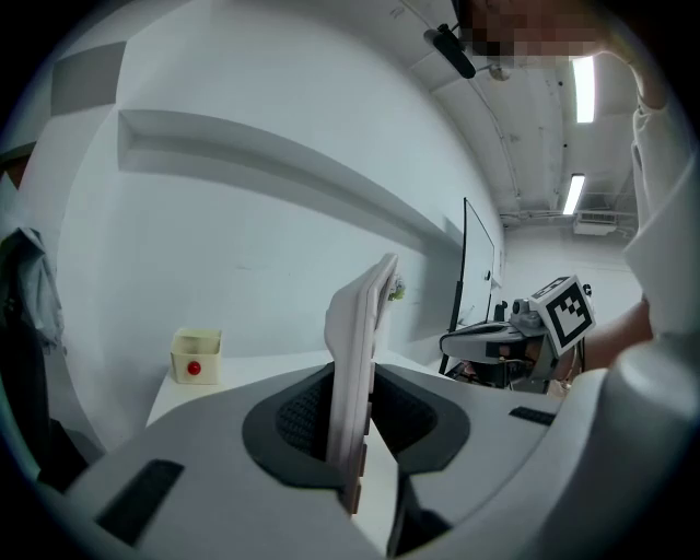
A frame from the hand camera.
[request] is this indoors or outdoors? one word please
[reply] indoors
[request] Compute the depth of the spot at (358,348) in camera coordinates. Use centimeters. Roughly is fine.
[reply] 8
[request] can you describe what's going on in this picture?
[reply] a gripper is holding a thin pale pink object upright over a white surface in a white-walled room. a cream box with a red dot sits off to the left, and someone in a white top is on the right near another device with a black and white marker on it. dark and light clothing is visible at the far left edge.
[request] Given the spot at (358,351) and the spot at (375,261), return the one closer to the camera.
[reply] spot at (358,351)
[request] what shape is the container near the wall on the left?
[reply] it's boxy, with flat sides and an open top.
